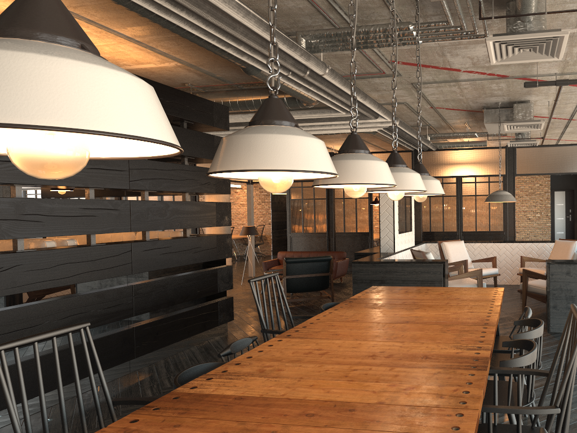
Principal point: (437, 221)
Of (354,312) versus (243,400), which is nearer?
(243,400)

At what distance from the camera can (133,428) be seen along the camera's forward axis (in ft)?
4.77

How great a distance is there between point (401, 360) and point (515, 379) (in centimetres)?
149

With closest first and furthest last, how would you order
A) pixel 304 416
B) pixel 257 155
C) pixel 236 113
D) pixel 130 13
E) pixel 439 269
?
pixel 257 155
pixel 304 416
pixel 130 13
pixel 439 269
pixel 236 113

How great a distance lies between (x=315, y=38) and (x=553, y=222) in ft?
45.4

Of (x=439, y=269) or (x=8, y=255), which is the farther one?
(x=439, y=269)

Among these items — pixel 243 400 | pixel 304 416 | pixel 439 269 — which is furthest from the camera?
pixel 439 269

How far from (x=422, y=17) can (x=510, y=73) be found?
1988 millimetres

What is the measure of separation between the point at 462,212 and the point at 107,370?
25.5 ft

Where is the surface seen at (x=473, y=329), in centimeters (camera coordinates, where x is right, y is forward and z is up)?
(20, 258, -60)

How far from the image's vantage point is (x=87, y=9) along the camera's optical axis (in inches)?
148

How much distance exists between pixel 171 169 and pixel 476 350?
158 inches

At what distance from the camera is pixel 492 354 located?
3.17m

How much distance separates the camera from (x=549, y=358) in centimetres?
453

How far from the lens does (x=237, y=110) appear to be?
5961 millimetres

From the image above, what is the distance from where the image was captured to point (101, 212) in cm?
396

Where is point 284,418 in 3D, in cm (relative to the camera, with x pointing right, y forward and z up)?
(-49, 150, -63)

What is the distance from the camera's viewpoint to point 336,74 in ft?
14.7

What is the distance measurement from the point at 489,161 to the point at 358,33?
20.3 feet

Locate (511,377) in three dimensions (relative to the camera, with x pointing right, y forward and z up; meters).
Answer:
(0.37, 2.32, -0.77)

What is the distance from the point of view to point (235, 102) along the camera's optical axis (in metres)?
5.88

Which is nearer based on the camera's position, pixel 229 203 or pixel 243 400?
pixel 243 400

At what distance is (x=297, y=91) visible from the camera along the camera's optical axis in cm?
515
